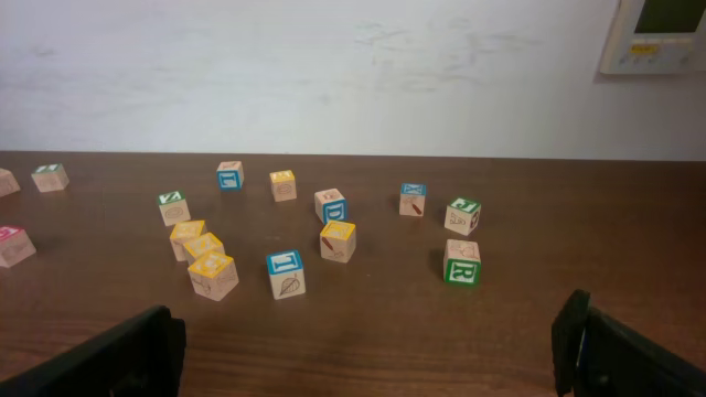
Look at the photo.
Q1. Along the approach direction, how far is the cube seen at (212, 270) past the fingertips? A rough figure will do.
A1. 0.20 m

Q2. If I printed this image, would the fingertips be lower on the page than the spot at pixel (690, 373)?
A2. no

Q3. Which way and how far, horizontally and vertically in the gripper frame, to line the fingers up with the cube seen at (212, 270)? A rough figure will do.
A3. left: 0.13 m and down: 0.13 m

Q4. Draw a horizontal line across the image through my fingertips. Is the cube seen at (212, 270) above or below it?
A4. above

